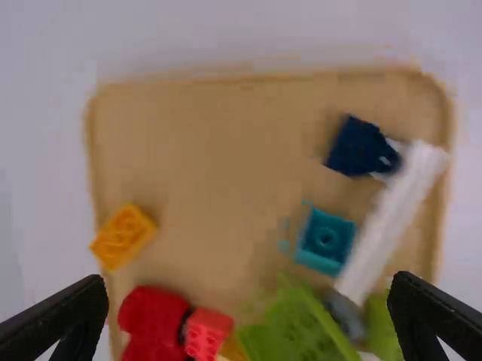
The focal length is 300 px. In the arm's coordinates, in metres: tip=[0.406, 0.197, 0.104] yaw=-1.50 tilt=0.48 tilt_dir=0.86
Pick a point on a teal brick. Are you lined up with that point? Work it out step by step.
Teal brick: at (326, 241)
Spot straight below the gripper: (304, 216)
Gap right in the image ≈ 0.015 m
Gap up in the image ≈ -0.014 m
Image right, in the arm's axes = (cos(yaw), sin(yaw)) = (cos(-1.50), sin(-1.50)) = (0.071, -0.997)
Image up, in the arm's axes = (-sin(yaw), cos(yaw)) = (0.997, 0.071)
Move = gap right · image right + gap up · image up = 0.015 · (0.071, -0.997) + (-0.014) · (0.997, 0.071) = (-0.013, -0.016) m
New position = tip + move = (0.406, 0.197) + (-0.013, -0.016) = (0.393, 0.181) m
Length of the move = √((-0.013)² + (-0.016)²) = 0.021 m
Lined up (within 0.02 m)? 0.021 ≥ 0.02, so no
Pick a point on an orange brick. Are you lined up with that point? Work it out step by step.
Orange brick: at (123, 237)
Spot straight below the gripper: (304, 216)
Gap right in the image ≈ -0.150 m
Gap up in the image ≈ -0.029 m
Image right, in the arm's axes = (cos(yaw), sin(yaw)) = (cos(-1.50), sin(-1.50)) = (0.071, -0.997)
Image up, in the arm's axes = (-sin(yaw), cos(yaw)) = (0.997, 0.071)
Move = gap right · image right + gap up · image up = -0.150 · (0.071, -0.997) + (-0.029) · (0.997, 0.071) = (-0.040, 0.147) m
New position = tip + move = (0.406, 0.197) + (-0.040, 0.147) = (0.366, 0.344) m
Length of the move = √((-0.040)² + 0.147²) = 0.152 m
Lined up (within 0.02 m)? 0.152 ≥ 0.02, so no
